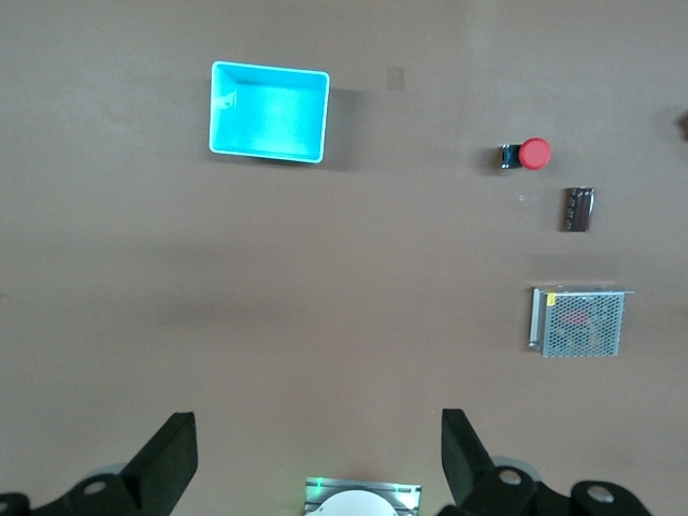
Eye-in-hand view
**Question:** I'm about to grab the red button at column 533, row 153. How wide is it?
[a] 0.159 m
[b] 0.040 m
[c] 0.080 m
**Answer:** [b] 0.040 m

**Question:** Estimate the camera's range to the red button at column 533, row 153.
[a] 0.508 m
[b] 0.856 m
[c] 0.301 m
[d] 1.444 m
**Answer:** [a] 0.508 m

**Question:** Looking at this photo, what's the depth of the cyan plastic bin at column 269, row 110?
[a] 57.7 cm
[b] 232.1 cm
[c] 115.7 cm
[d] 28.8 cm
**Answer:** [a] 57.7 cm

